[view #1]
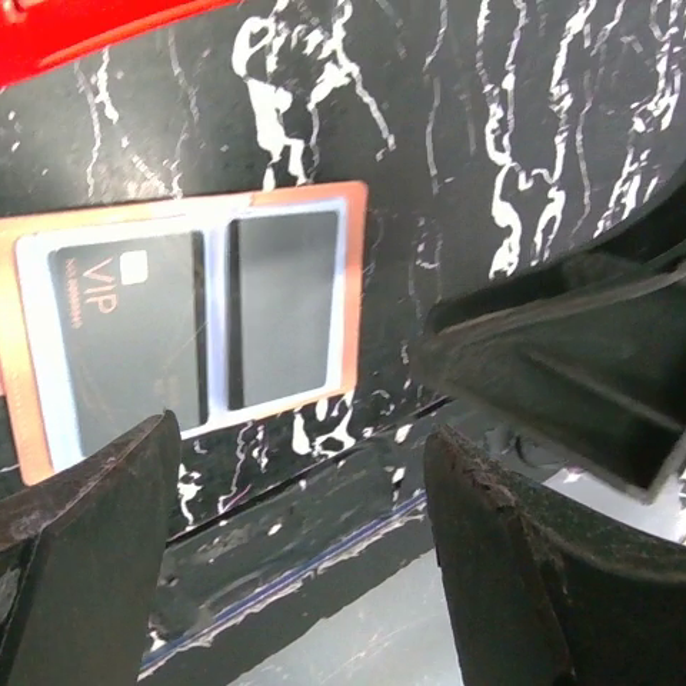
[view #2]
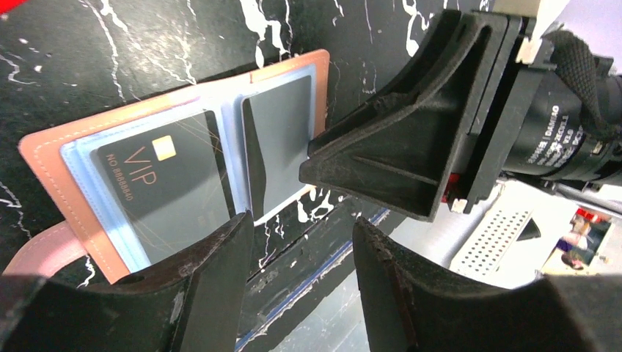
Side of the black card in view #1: left.
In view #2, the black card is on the left.
